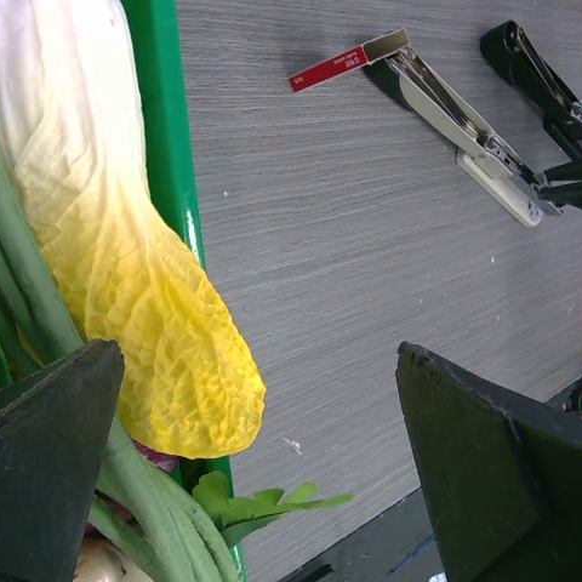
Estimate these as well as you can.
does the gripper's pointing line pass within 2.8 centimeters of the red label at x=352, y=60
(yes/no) no
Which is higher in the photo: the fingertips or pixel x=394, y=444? The fingertips are higher in the photo.
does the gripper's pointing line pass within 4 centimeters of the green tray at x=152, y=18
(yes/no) no
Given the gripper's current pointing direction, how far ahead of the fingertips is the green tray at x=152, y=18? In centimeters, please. Close to 14.0 centimeters.
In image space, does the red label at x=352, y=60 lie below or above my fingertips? In the image, the red label at x=352, y=60 is above the fingertips.
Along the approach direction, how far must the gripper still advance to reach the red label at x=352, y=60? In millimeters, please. Roughly 195 millimeters ahead of the tips.
